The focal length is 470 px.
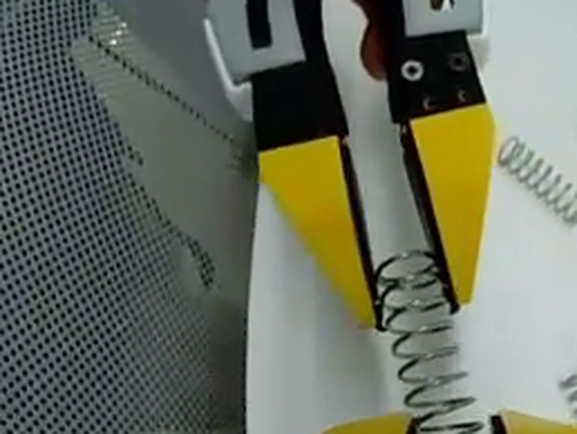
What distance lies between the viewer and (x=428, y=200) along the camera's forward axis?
11.0cm

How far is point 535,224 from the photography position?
7.73 inches

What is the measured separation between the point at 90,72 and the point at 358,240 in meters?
0.178

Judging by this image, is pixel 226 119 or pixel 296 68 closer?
pixel 296 68

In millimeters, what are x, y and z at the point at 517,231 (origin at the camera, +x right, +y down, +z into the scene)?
(104, 7, 198)

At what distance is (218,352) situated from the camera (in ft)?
0.946

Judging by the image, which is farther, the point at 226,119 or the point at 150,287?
the point at 226,119

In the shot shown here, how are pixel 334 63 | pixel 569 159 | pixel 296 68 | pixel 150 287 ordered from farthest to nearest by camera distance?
pixel 334 63
pixel 150 287
pixel 569 159
pixel 296 68

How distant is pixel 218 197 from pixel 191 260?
5.0cm

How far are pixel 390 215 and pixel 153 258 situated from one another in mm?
131

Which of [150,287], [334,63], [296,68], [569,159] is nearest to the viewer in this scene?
[296,68]

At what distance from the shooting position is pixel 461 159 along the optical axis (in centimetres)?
10.8

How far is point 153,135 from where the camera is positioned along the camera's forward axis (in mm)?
263

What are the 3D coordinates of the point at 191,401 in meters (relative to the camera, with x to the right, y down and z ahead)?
(-0.061, 0.102, 0.253)

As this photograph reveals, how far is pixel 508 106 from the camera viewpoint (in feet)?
0.775

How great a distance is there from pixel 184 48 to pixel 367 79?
0.115 metres

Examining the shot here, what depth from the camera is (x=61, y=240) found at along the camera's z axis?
0.658 feet

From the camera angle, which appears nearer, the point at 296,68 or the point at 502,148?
the point at 296,68

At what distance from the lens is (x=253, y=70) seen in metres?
0.122

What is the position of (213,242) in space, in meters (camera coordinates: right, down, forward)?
(-0.050, 0.016, 0.307)

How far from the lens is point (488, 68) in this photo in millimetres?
255

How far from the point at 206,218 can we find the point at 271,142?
7.61 inches

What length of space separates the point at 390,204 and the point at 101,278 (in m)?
0.147
